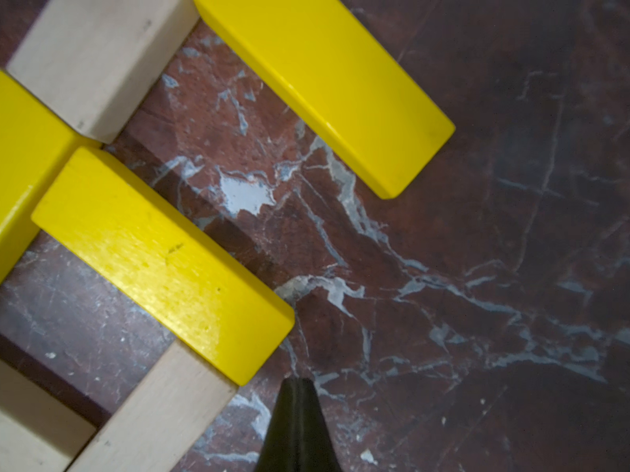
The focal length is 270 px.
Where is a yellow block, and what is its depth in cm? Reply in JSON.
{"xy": [100, 210], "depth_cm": 8.8}
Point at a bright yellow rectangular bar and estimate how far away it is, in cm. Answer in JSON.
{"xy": [310, 50], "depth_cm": 8.4}
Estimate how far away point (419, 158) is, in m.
0.089
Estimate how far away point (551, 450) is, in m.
0.121
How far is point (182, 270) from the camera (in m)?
0.091
